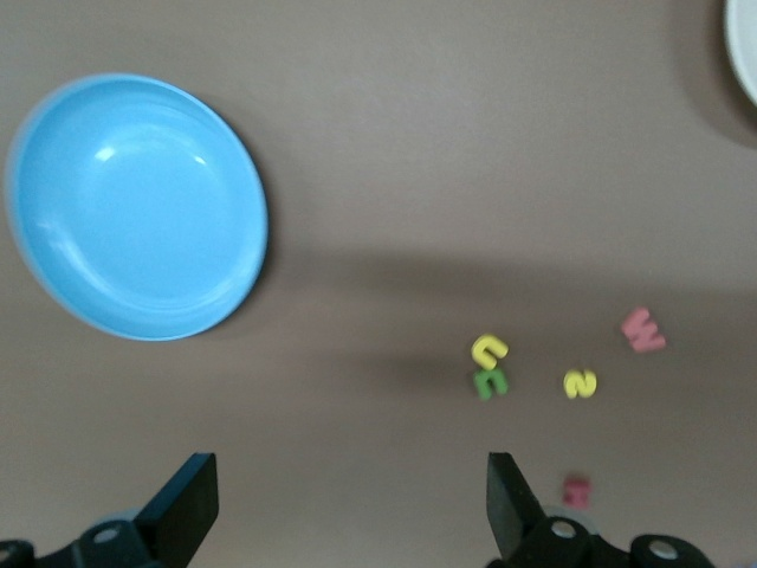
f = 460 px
how do i move the hand so it points straight at the blue plate near (135, 200), left/right and up/down
1. 0.18 m to the left and 0.11 m down
2. 0.18 m to the right and 0.11 m down
3. 0.18 m to the left and 0.11 m up
4. 0.18 m to the right and 0.11 m up
3. 0.18 m to the left and 0.11 m up
How far forward of the tool tip is the blue plate near (135, 200), along the tool axis?
1. 0.20 m
2. 0.06 m
3. 0.13 m
4. 0.09 m
1. 0.20 m
